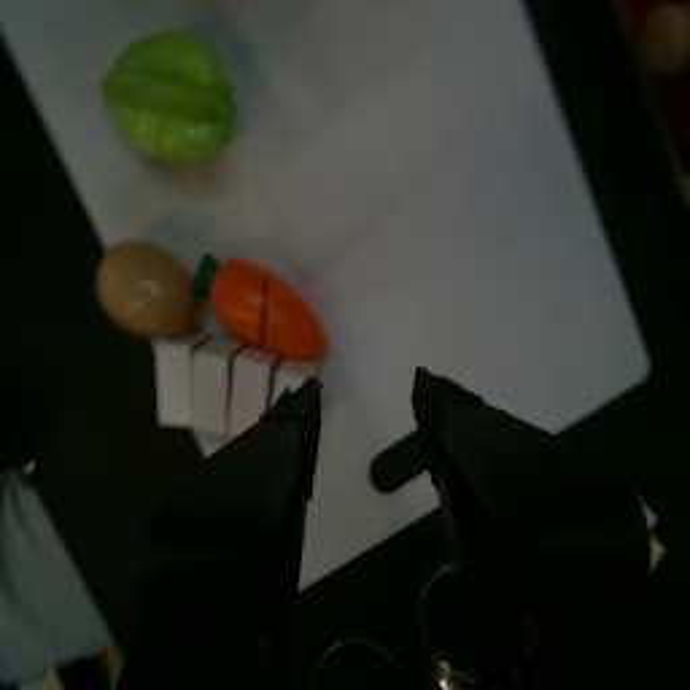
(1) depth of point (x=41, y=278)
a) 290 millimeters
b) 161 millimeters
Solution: a
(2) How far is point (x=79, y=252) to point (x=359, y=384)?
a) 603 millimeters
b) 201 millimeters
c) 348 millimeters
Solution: b
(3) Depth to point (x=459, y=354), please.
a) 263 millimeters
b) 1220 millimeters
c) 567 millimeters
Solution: a
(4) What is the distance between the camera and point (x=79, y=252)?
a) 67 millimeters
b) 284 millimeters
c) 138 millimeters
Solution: b
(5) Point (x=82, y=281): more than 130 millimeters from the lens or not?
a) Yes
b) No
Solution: a
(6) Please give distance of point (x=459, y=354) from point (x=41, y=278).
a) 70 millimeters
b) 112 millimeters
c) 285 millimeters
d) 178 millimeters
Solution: c
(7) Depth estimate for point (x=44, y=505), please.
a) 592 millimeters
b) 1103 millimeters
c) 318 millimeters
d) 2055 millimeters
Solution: c
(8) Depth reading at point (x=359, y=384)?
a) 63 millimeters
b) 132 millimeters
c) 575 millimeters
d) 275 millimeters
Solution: d
